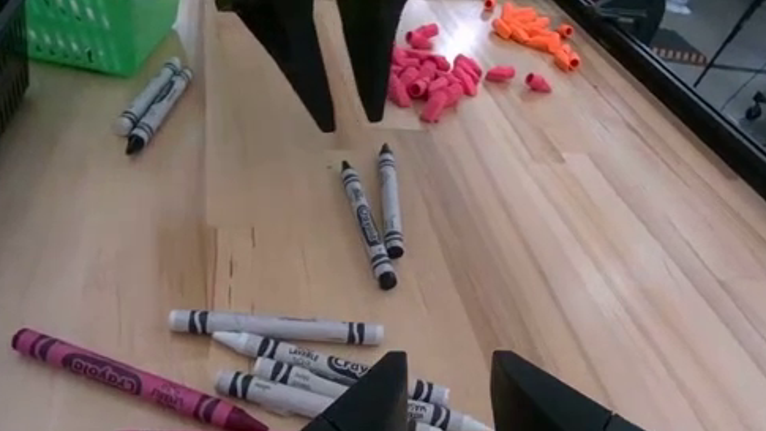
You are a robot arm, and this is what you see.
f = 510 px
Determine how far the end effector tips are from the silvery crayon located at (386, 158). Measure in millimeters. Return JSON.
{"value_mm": 203}

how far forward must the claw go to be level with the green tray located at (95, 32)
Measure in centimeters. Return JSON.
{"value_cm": 21.2}

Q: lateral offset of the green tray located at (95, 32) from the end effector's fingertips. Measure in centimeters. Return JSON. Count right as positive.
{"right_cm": -18.1}

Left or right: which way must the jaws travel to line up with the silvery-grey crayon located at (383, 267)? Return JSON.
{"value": "left"}

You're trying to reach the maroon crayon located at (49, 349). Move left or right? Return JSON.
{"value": "left"}

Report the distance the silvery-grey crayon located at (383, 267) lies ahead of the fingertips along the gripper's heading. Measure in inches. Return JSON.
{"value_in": 4.8}

